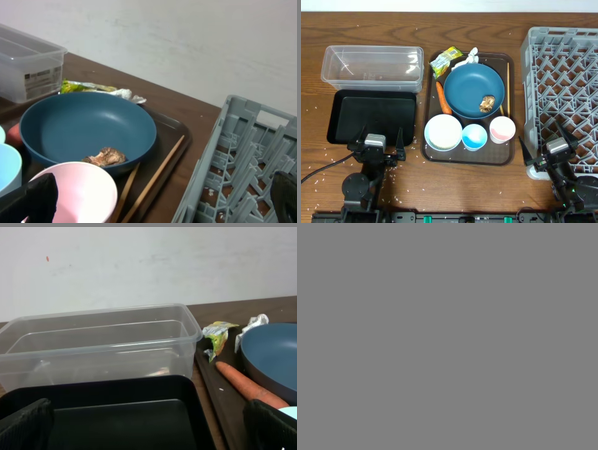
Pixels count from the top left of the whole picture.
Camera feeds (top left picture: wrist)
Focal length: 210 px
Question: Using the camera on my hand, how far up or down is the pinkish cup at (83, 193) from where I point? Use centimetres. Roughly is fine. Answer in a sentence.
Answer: From the hand camera's perspective, the pinkish cup at (83, 193) is offset from the gripper centerline by 7 centimeters down.

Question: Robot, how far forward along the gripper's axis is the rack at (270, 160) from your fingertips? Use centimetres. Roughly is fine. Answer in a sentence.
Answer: The gripper's remaining advance to be level with the rack at (270, 160) is 22 centimeters.

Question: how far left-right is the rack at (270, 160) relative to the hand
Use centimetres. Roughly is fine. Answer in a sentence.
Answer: I need to move sideways to line up with the rack at (270, 160), and the move is 18 centimeters right.

